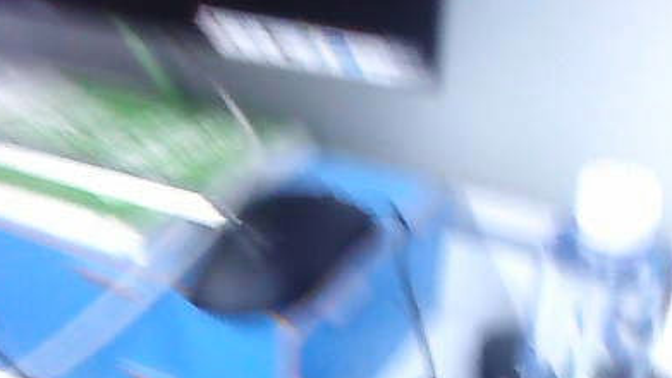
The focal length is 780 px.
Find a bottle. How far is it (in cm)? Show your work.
Pixel: (607, 272)
Endpoints: (529, 335), (649, 368)
Apparent size = sqrt((649 - 529)**2 + (368 - 335)**2) = 124 px
Physical size ~ 5.3 cm
Depth = focal length * physical size / apparent size = 780 * 5.3 / 124 = 33.3 cm
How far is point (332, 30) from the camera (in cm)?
44.8
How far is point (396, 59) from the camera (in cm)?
44.6
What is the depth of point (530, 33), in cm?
49.7
